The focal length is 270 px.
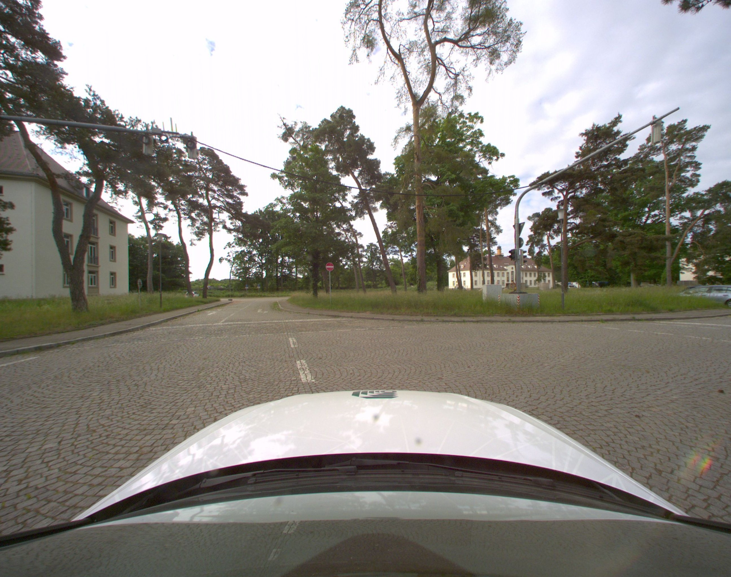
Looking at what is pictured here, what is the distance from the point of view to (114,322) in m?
13.1

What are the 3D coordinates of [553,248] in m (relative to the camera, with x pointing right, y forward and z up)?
(47.64, 71.22, 10.01)

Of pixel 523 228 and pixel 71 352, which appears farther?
pixel 523 228

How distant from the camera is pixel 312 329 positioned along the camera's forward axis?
414 inches

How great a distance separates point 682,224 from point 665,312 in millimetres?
66598

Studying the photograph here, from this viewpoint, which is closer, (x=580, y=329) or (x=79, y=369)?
(x=79, y=369)

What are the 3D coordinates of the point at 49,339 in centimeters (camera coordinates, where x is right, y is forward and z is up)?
(-1051, 895, -171)

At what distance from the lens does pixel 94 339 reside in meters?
9.58

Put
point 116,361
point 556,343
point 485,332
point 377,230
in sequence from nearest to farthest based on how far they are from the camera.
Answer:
point 116,361, point 556,343, point 485,332, point 377,230

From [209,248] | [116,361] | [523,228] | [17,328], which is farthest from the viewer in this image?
[209,248]

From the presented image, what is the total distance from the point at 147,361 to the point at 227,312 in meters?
14.0

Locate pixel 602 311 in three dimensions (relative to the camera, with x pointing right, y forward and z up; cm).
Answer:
(1179, 1391, -124)

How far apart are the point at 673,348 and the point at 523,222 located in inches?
385

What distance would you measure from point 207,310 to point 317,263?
377 inches

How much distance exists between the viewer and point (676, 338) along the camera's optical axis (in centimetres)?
743

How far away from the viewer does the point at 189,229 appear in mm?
37643

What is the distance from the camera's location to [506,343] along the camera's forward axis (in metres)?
7.27

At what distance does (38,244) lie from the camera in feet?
83.3

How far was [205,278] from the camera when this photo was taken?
35407 millimetres

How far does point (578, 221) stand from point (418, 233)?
17.9 metres

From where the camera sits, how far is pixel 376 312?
53.0 ft

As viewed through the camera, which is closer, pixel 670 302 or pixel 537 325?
pixel 537 325

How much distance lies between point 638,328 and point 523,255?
6.29m
